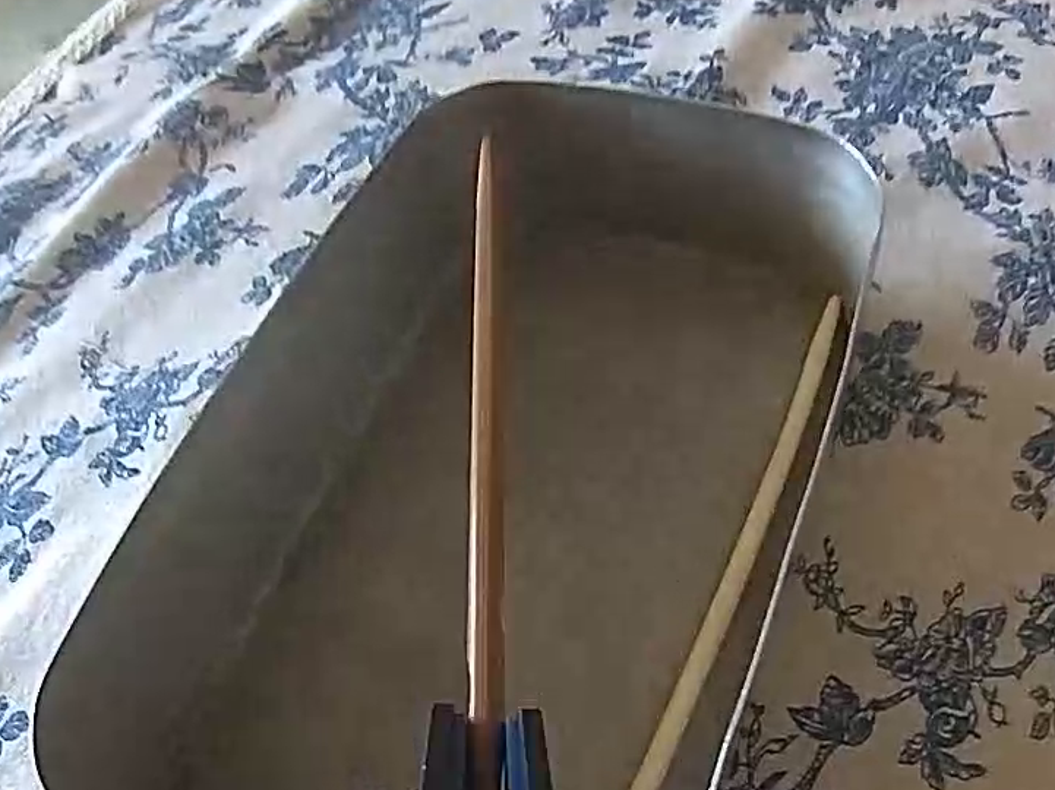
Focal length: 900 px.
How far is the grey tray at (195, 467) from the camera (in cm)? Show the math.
Physical span ~ 13.2 cm
Opposite edges: (198, 415), (765, 606)
Apparent span = sqrt((765 - 198)**2 + (606 - 415)**2) = 598 px
Depth = focal length * physical span / apparent span = 900 * 13.2 / 598 = 19.9 cm
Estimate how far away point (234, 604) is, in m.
0.210
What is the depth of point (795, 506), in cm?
20.7
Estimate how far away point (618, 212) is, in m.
0.247
